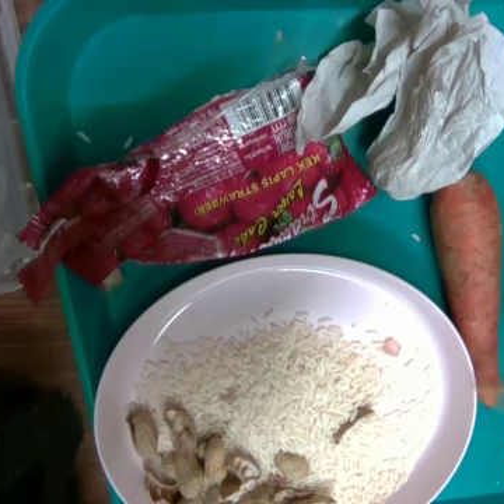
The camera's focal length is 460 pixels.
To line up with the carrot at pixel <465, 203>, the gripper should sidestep right.
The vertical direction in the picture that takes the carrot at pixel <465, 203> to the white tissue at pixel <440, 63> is up.
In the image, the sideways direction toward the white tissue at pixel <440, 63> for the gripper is right.
